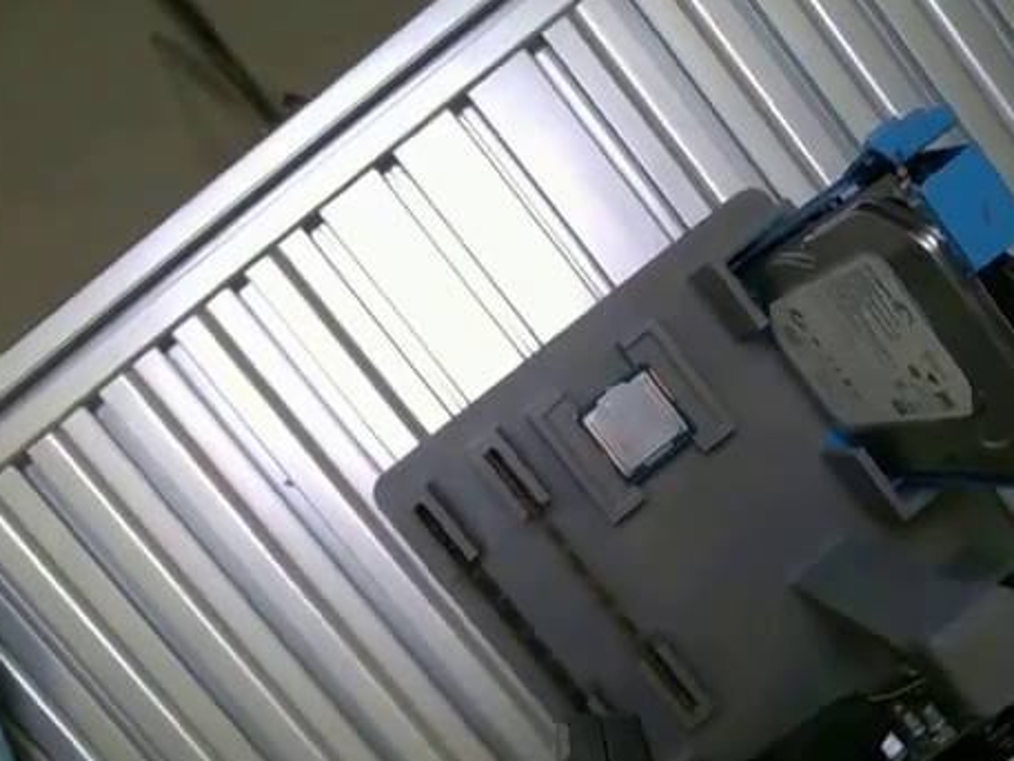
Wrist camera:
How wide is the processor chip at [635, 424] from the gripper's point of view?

3.2 centimetres

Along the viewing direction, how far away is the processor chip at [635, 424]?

35.4 centimetres

